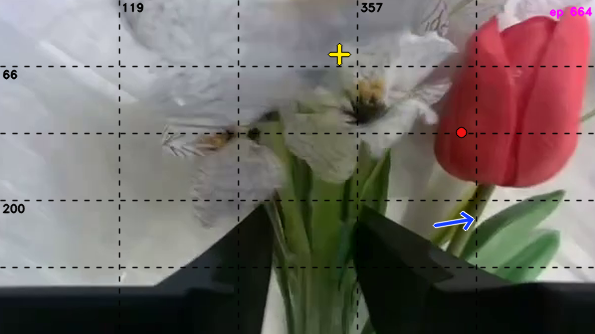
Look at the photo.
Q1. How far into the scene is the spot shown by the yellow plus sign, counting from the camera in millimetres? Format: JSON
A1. {"result_mm": 93}

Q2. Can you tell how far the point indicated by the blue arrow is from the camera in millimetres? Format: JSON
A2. {"result_mm": 112}

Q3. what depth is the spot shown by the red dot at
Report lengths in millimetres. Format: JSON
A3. {"result_mm": 97}

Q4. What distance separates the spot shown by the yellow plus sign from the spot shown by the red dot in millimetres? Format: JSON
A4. {"result_mm": 43}

